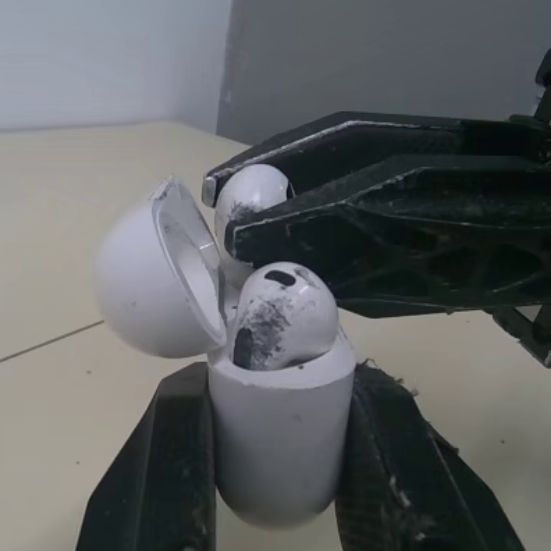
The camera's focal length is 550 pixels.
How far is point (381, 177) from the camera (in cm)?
8.3
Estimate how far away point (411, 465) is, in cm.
6.4
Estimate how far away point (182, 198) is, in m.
0.078
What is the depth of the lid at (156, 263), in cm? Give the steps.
Physical span ≈ 2.1 cm
Endpoints: (150, 196), (165, 356)
Apparent span = sqrt((165 - 150)^2 + (356 - 196)^2) = 161 px
Depth = focal length * physical span / apparent span = 550 * 2.1 / 161 = 7.2 cm
